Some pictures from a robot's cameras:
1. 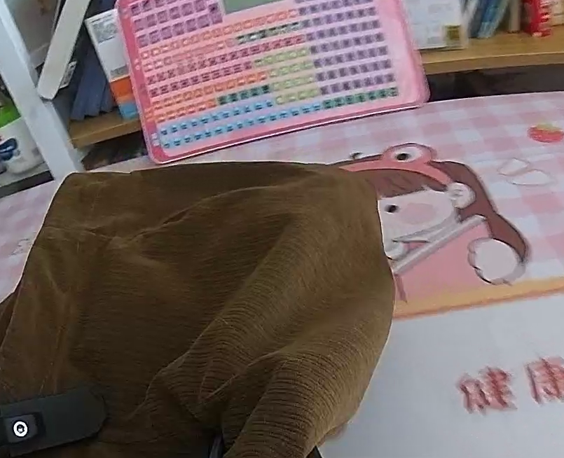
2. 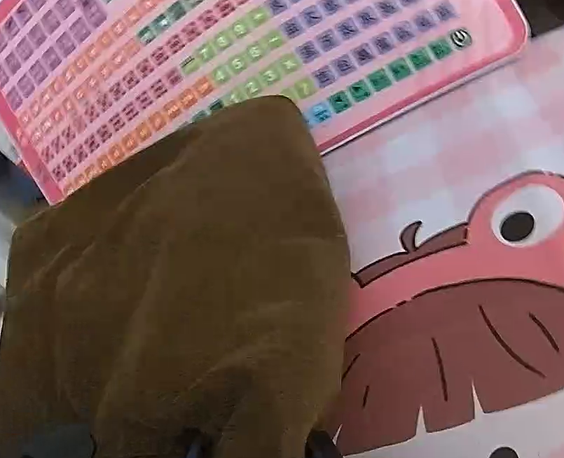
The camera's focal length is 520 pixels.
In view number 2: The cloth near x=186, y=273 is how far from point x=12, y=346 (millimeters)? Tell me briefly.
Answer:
Straight-line distance, point x=12, y=346 to the cloth near x=186, y=273: 97 mm.
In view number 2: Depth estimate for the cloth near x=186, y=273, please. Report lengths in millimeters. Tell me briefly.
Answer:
The cloth near x=186, y=273 has a depth from the camera of 174 mm.
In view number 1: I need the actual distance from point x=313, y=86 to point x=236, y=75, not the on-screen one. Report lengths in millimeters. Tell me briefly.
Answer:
Going straight from point x=313, y=86 to point x=236, y=75 covers 85 mm.
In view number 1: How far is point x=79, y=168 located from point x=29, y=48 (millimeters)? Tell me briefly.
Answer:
As the crow flies, point x=79, y=168 to point x=29, y=48 is 191 mm.
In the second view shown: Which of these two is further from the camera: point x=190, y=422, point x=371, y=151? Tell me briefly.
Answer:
Between point x=190, y=422 and point x=371, y=151, the one lying at greater depth is point x=371, y=151.
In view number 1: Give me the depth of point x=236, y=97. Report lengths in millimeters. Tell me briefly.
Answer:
The distance between the lens and point x=236, y=97 is 567 mm.
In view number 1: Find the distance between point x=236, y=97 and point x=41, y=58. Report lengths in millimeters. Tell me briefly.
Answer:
distance from point x=236, y=97 to point x=41, y=58 is roughly 275 mm
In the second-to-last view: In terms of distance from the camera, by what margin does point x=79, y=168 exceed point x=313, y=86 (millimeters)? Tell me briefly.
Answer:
Behind point x=313, y=86, at a greater camera distance, sits point x=79, y=168, by 105 mm.
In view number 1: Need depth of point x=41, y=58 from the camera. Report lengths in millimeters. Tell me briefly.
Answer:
The camera sees point x=41, y=58 at a depth of 610 mm.
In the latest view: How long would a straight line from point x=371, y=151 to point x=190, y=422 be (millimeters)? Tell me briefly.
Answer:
The actual distance between point x=371, y=151 and point x=190, y=422 is close to 177 mm.
